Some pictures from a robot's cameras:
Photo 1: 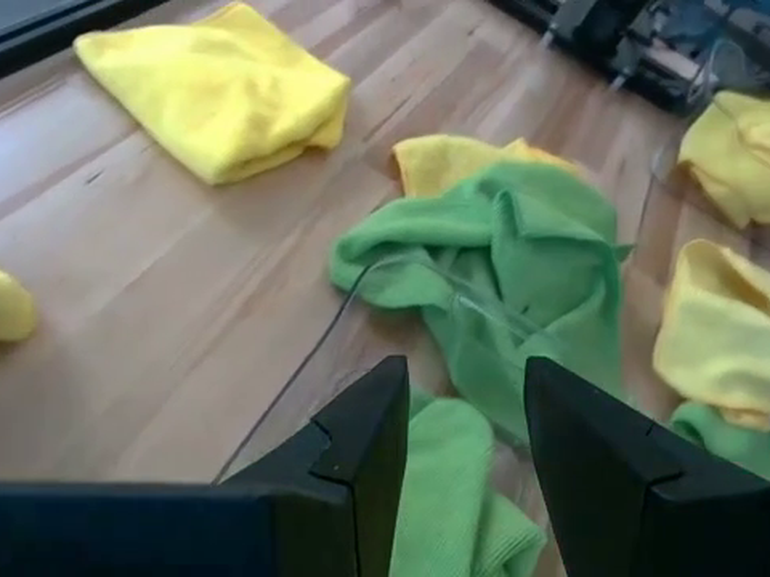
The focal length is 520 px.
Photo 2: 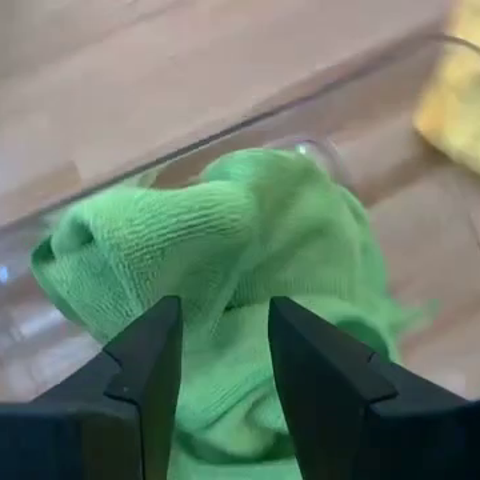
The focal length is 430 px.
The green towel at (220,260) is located 5 cm from the end effector's fingertips.
